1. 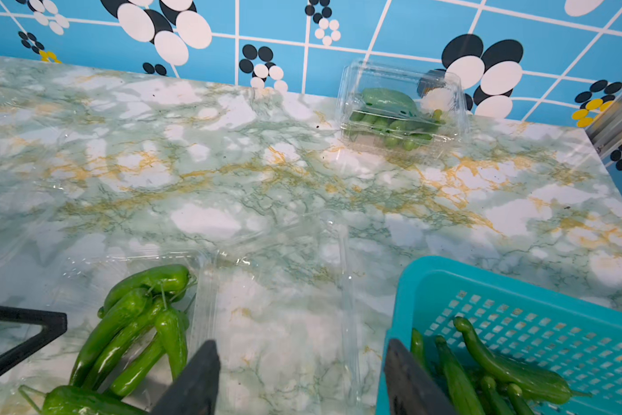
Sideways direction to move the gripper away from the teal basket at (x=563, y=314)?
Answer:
left
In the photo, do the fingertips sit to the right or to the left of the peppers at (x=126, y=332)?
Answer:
right
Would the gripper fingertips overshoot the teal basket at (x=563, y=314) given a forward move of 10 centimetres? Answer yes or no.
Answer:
Yes
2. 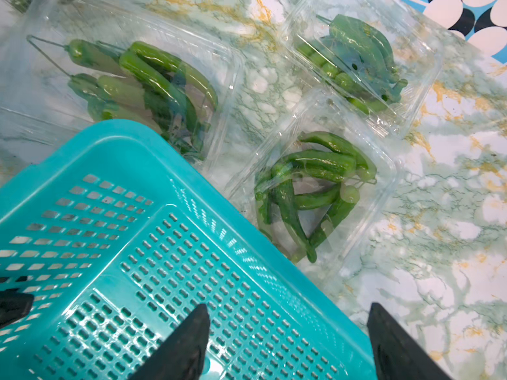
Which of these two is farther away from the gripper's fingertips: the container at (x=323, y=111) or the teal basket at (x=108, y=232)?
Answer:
container
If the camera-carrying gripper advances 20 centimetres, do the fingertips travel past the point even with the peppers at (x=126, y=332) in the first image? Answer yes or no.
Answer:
Yes
